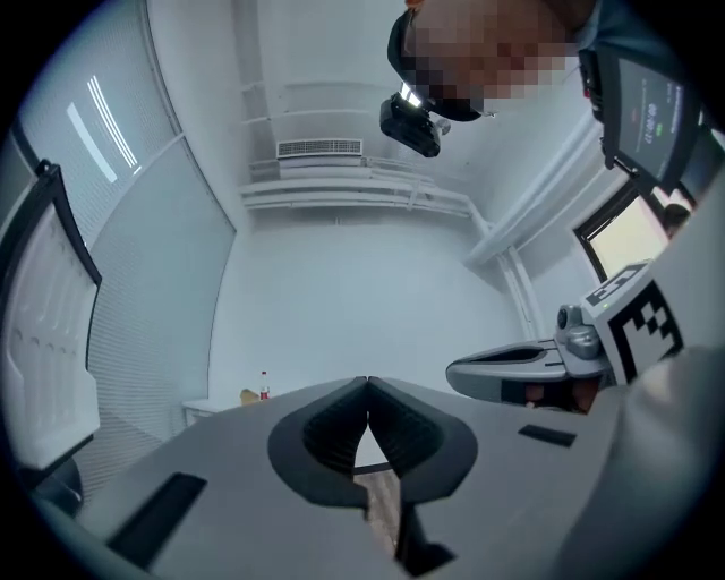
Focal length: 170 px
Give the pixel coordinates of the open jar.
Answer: Open jar not found
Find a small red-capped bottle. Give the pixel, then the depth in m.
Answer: (x=264, y=387), 1.0 metres
